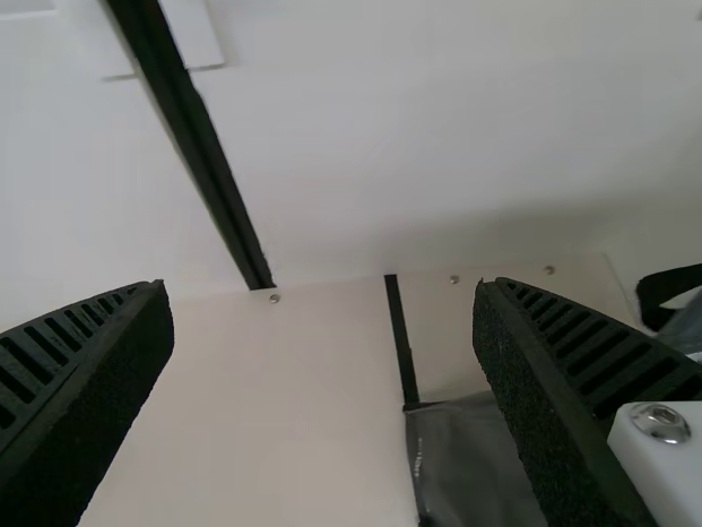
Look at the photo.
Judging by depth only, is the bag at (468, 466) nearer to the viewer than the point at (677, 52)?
Nope.
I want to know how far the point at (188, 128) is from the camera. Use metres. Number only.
0.399
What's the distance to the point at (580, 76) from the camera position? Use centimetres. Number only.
39.2
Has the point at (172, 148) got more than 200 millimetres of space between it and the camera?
Yep.
